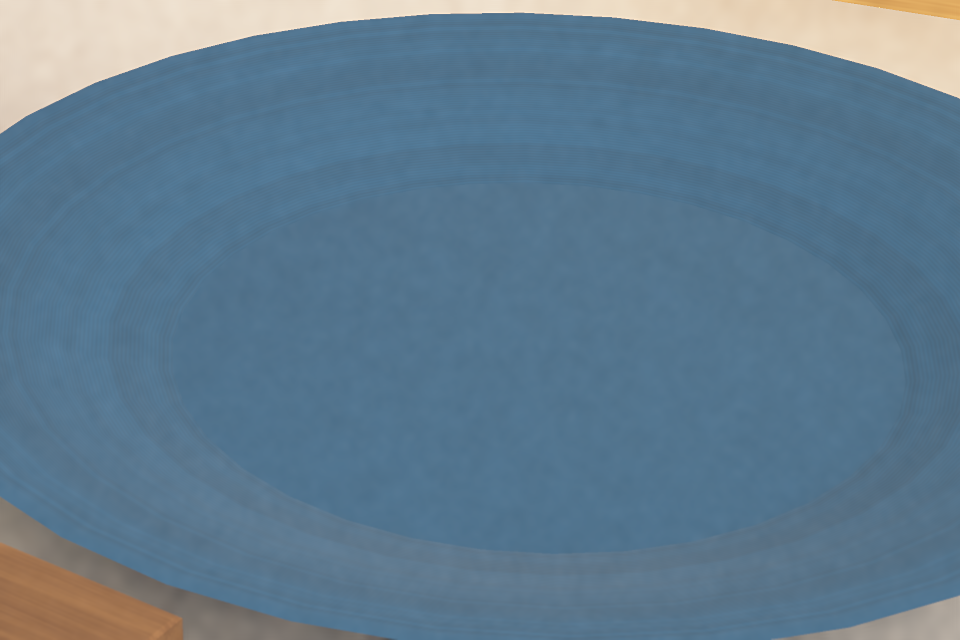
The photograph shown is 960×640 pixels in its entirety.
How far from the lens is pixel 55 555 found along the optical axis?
16.38 inches

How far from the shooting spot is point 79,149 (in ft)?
1.675

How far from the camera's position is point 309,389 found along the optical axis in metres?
0.457

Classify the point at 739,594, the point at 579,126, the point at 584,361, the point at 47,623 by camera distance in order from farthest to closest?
the point at 579,126
the point at 584,361
the point at 739,594
the point at 47,623

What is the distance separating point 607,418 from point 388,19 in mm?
148

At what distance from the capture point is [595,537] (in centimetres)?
41.8

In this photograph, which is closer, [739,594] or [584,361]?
[739,594]

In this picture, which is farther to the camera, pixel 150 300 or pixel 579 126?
pixel 579 126

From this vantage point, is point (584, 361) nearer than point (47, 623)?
No

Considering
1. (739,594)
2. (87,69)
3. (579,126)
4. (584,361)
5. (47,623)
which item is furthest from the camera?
(87,69)

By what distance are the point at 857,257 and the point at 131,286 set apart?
5.73 inches

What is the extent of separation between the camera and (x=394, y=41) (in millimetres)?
558

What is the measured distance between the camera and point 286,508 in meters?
0.420

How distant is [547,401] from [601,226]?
0.071 metres

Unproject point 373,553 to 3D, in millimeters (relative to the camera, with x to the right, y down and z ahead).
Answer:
(-17, 38, 405)

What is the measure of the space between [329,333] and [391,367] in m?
0.017

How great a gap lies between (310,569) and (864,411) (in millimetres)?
119

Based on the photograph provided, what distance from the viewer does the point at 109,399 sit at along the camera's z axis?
443mm

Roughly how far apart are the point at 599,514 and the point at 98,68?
0.220 metres

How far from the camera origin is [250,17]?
0.619 metres

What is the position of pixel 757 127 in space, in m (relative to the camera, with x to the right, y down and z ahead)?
(0.060, -0.042, 0.540)

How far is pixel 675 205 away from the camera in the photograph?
20.71 inches

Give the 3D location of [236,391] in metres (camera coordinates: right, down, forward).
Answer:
(-0.045, 0.013, 0.456)
